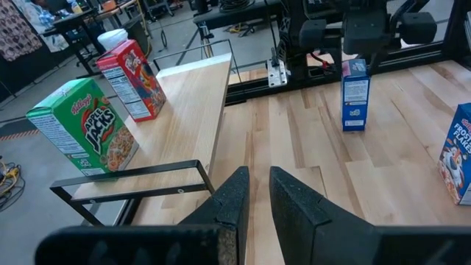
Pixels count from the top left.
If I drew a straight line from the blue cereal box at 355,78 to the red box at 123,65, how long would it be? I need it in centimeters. ~38 cm
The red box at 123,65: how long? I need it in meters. Best guess, 0.12 m.
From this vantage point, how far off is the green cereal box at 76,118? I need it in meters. 0.27 m from the camera.
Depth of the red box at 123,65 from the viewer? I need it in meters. 0.37 m from the camera.
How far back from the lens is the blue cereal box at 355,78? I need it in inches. 16 in, roughly.
